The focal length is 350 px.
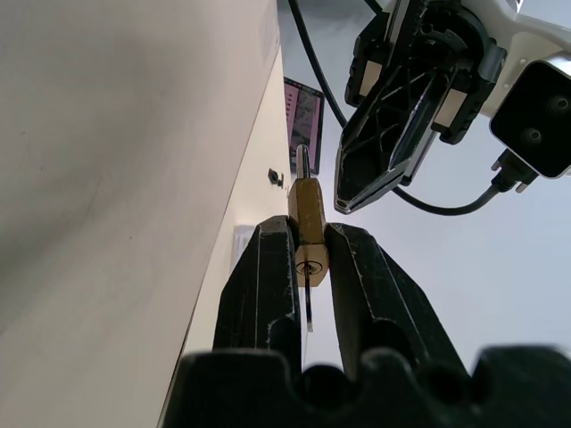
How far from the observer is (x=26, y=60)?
141mm

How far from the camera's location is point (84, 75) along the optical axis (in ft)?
0.56

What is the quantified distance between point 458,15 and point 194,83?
20.8 centimetres

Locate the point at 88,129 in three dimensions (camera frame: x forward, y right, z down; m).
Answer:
(0.179, -0.100, -0.043)

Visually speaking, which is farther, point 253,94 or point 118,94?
point 253,94

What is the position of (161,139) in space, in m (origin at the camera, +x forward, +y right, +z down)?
(0.250, -0.087, -0.053)

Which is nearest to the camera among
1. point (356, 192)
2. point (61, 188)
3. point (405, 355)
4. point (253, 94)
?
point (405, 355)

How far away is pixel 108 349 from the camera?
211 mm

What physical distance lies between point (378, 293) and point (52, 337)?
0.17 meters

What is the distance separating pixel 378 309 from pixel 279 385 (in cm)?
2.2

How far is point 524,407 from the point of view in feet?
0.16

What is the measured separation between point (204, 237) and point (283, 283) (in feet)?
0.97

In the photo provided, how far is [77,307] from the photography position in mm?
182

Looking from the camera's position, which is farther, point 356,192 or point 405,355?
point 356,192

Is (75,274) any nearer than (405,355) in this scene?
No

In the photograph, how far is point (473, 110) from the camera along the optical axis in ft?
0.50

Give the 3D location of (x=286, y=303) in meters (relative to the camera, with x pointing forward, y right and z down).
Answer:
(0.064, 0.001, 0.016)

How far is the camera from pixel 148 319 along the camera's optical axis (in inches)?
10.03

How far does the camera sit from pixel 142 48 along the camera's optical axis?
216 mm

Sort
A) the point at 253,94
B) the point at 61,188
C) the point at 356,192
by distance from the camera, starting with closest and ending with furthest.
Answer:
the point at 356,192 → the point at 61,188 → the point at 253,94

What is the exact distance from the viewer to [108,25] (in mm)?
183

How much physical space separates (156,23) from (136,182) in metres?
0.10

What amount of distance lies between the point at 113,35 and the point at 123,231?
0.11 m
